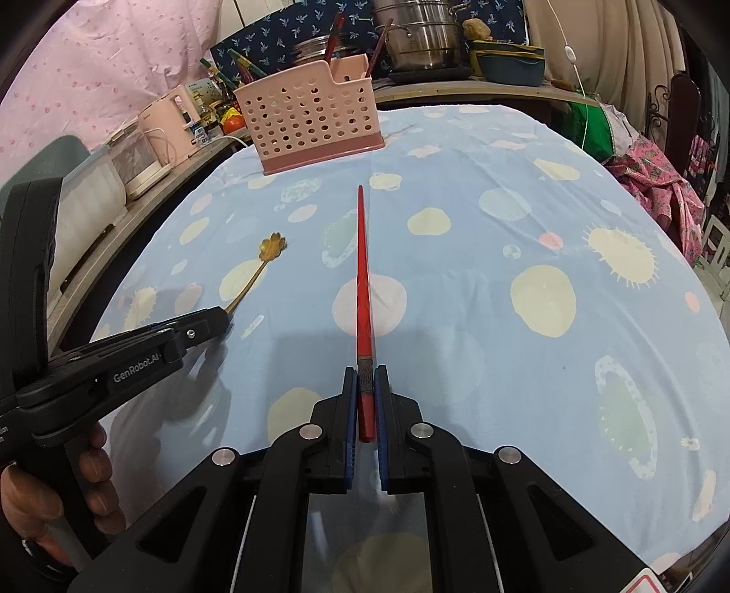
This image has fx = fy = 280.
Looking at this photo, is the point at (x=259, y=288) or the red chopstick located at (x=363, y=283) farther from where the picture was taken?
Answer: the point at (x=259, y=288)
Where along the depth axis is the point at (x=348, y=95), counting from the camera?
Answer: 29.1 cm
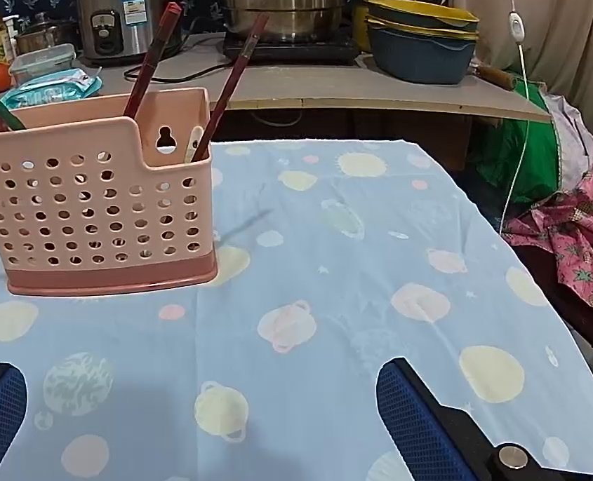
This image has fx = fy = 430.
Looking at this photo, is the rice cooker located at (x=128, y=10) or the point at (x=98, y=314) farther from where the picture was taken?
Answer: the rice cooker located at (x=128, y=10)
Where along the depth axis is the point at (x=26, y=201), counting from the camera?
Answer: 27.1 cm
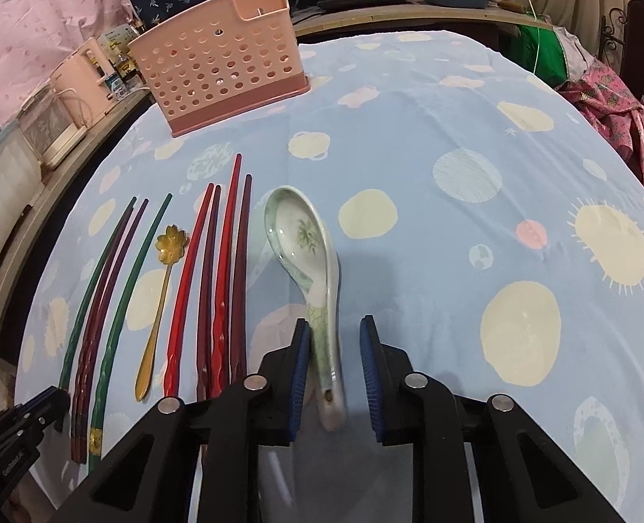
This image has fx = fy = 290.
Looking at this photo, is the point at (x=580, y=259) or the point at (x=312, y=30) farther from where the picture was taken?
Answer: the point at (x=312, y=30)
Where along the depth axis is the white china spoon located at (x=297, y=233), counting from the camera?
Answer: 15.0 cm
